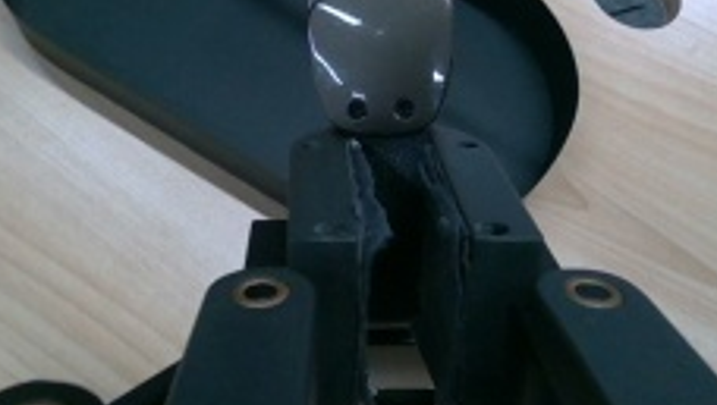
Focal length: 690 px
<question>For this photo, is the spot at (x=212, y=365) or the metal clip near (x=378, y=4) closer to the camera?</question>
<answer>The spot at (x=212, y=365) is in front.</answer>
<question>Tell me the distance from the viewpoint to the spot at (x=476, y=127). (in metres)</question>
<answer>Depth: 0.325 m.</answer>
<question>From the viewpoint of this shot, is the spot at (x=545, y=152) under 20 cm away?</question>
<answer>no</answer>
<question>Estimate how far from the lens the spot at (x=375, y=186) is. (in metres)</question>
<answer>0.101 m, roughly.</answer>
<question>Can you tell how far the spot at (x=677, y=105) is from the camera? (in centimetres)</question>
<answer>Close to 34.3 cm.</answer>
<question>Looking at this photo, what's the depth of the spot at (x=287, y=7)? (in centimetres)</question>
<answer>Estimated at 34.1 cm.</answer>
